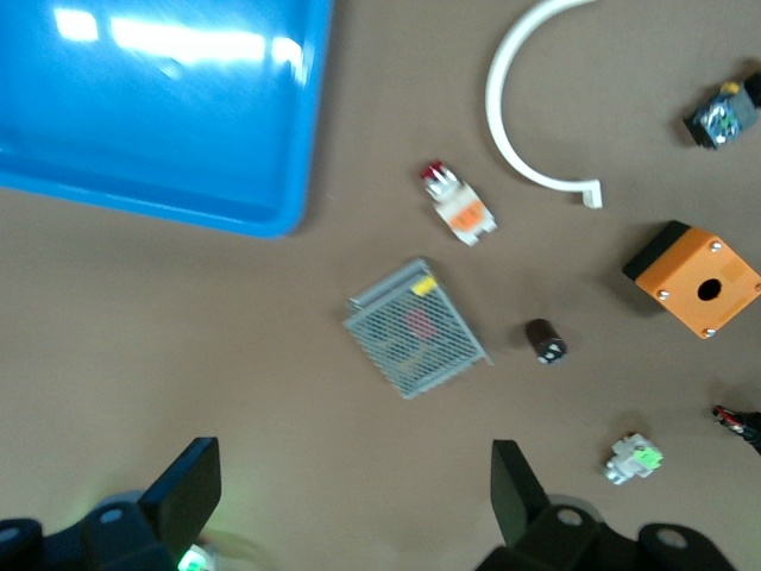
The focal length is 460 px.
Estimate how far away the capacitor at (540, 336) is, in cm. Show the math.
Physical span ≈ 5.1 cm
Edges: (530, 321), (558, 360)
Span in pixels = √((558 − 530)² + (360 − 321)²) = 48 px
Distance = focal length × physical span ÷ span in pixels = 460 × 5.1 ÷ 48 = 48.9 cm
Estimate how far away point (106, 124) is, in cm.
42.7
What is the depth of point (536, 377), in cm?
52.4
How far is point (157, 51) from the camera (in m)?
0.403
